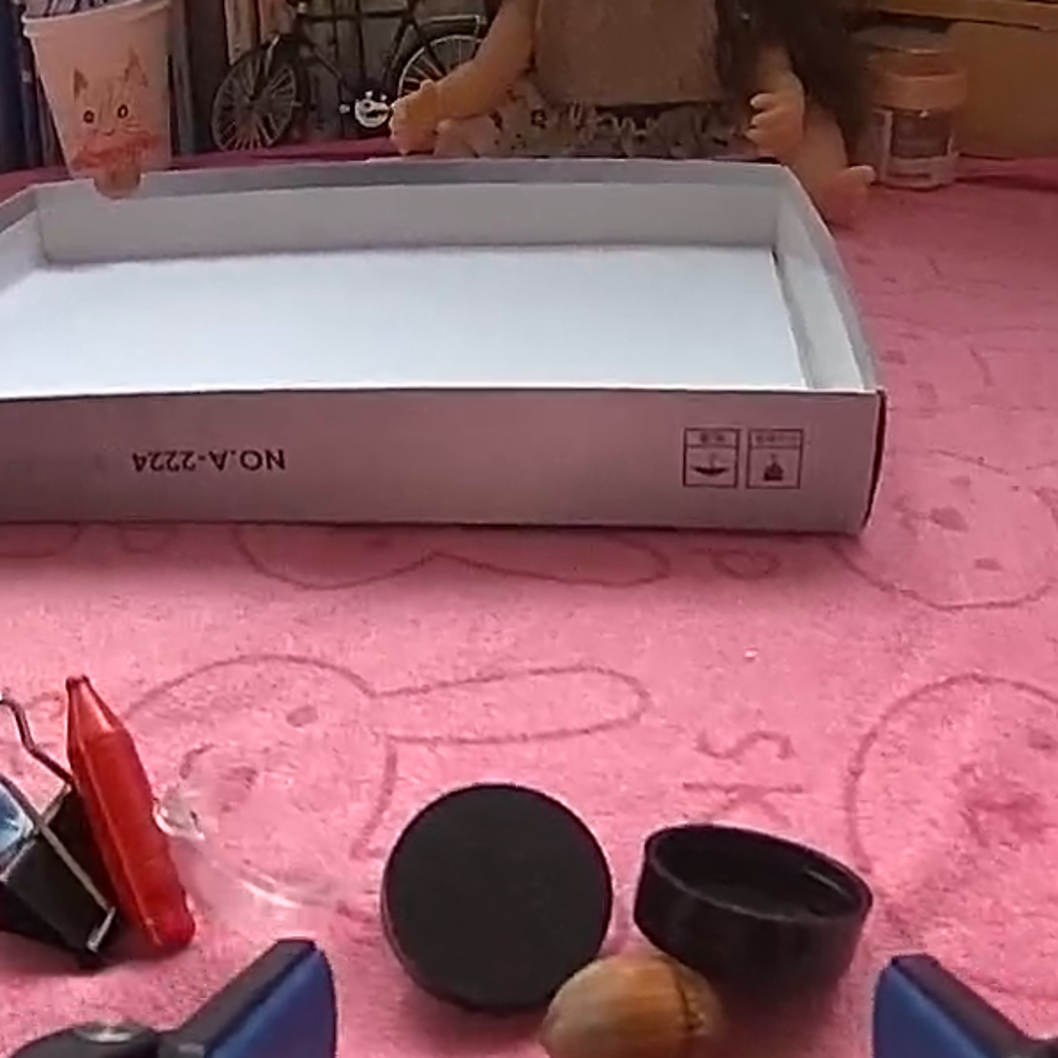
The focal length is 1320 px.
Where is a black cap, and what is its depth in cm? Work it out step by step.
Position in the image: (753, 905)
Endpoints: (639, 878), (853, 949)
Size in the image = sqrt((853 - 639)^2 + (949 - 878)^2) = 225 px
Real size ≈ 3.2 cm
Distance from the camera = focal length * real size / size in the image = 1320 * 3.2 / 225 = 18.8 cm
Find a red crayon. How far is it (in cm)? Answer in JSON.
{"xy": [119, 836], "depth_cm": 19.3}
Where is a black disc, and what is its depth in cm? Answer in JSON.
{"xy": [493, 892], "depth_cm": 18.7}
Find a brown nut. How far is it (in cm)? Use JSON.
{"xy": [631, 1021], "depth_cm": 16.7}
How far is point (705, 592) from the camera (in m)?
0.282
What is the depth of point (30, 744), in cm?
23.2
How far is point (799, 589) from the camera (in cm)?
28.2
